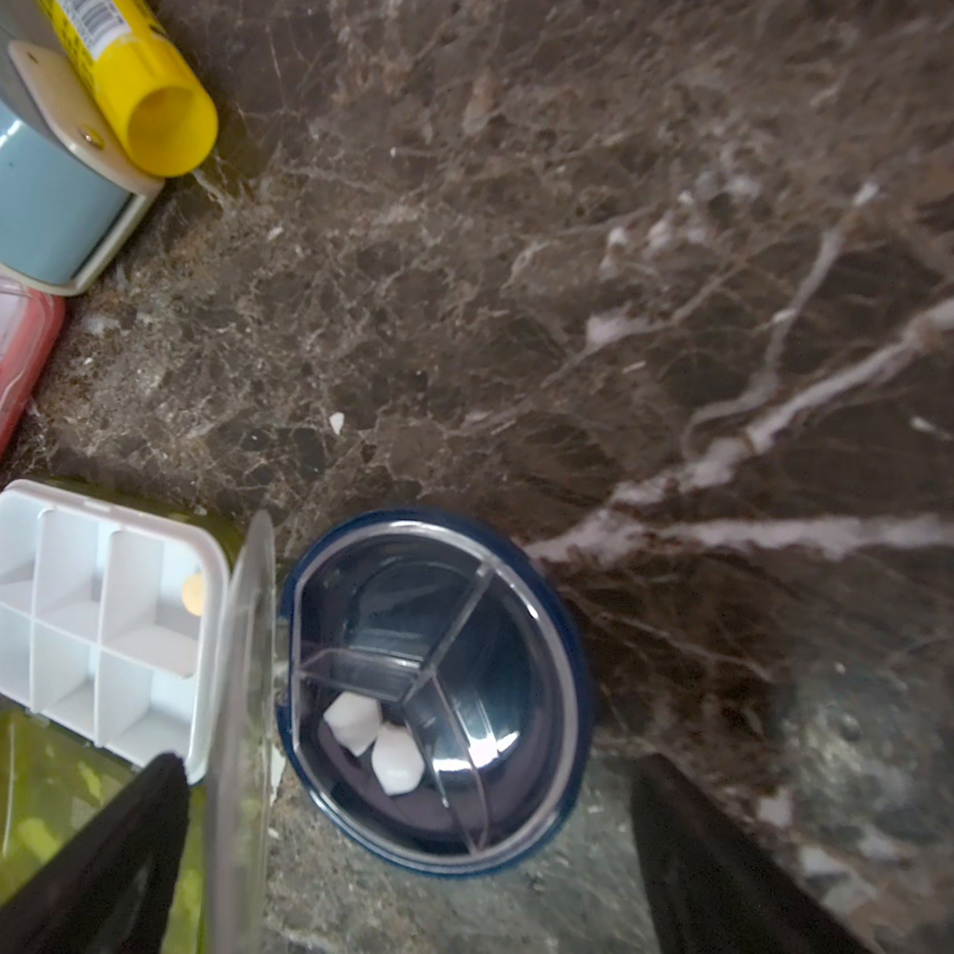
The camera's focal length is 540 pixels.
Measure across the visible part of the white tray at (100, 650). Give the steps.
Physical size ~ 6.8 cm
Edges: (73, 730), (134, 509)
Size in the image = sqrt((134 - 73)**2 + (730 - 509)**2) = 229 px
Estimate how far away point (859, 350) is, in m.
0.096
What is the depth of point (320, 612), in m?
0.123
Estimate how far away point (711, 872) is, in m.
0.071
